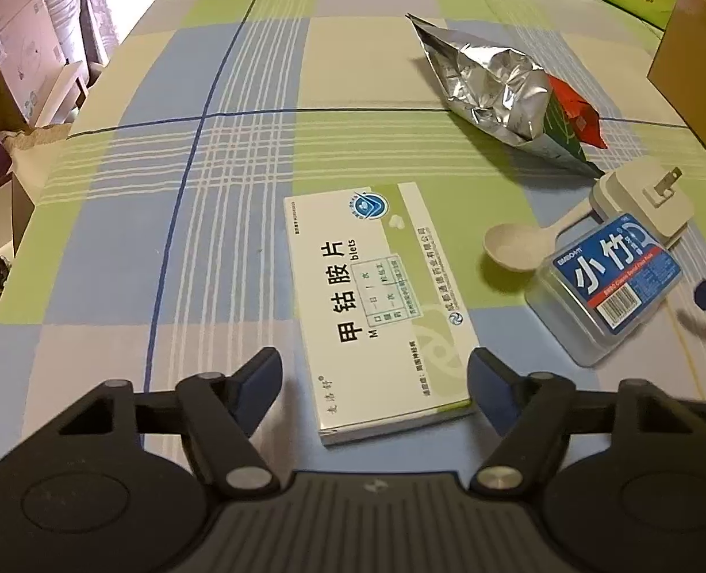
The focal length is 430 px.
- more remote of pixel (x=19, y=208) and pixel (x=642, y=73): pixel (x=19, y=208)
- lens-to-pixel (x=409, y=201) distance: 21.6 cm
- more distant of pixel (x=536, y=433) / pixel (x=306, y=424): pixel (x=306, y=424)
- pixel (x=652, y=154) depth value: 28.9 cm
